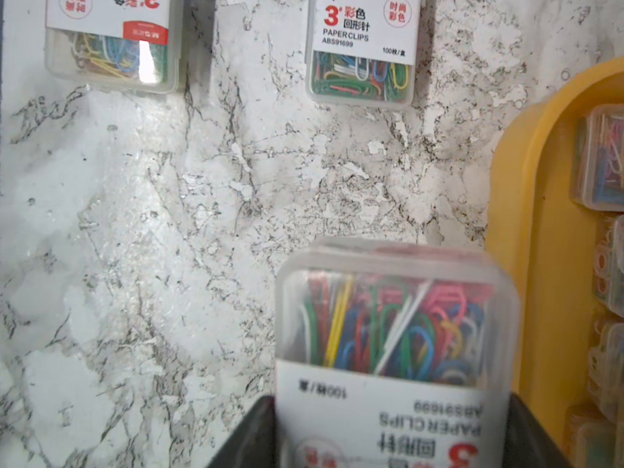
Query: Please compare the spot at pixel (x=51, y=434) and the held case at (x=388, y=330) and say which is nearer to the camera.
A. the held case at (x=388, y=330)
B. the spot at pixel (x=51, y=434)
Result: A
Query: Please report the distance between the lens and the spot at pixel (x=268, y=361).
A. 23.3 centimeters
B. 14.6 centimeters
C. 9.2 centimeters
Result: A
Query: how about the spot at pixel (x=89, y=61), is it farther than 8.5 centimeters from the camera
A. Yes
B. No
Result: A
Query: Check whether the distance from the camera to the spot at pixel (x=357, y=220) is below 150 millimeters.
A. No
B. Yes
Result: A
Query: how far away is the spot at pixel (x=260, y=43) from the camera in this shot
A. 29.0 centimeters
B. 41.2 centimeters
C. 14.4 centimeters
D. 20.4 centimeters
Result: D
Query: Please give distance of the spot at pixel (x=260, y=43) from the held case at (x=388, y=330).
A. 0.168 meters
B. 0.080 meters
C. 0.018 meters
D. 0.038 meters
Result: A
